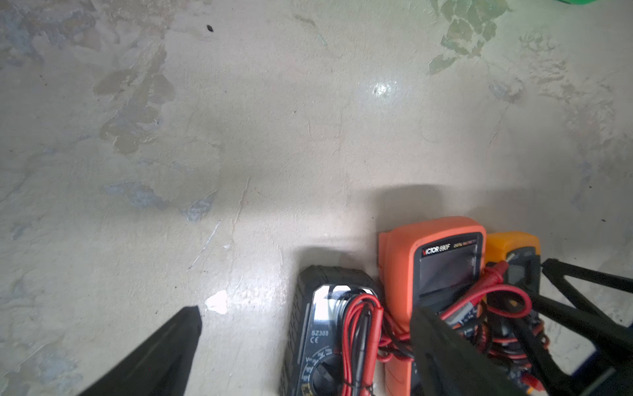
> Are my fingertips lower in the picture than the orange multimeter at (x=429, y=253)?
yes
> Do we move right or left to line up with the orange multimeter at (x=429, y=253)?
right
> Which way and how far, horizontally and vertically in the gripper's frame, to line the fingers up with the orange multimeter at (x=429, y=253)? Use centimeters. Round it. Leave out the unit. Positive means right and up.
9, -2
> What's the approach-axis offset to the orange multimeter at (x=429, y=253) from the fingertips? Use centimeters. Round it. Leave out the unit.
6
